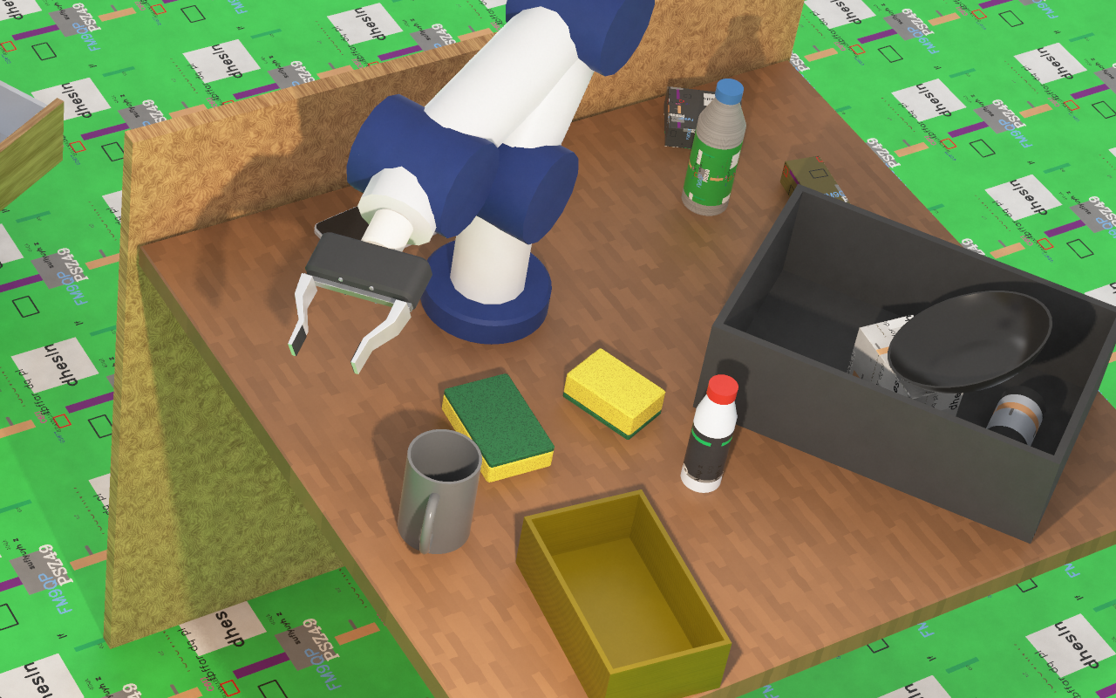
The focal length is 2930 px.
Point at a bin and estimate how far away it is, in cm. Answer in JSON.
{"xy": [622, 600], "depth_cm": 289.2}
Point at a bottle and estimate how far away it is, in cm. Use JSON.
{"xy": [711, 435], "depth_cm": 295.8}
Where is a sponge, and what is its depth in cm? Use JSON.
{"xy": [499, 427], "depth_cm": 300.3}
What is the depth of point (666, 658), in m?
2.76
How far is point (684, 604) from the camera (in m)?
2.86
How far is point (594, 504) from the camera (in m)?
2.89
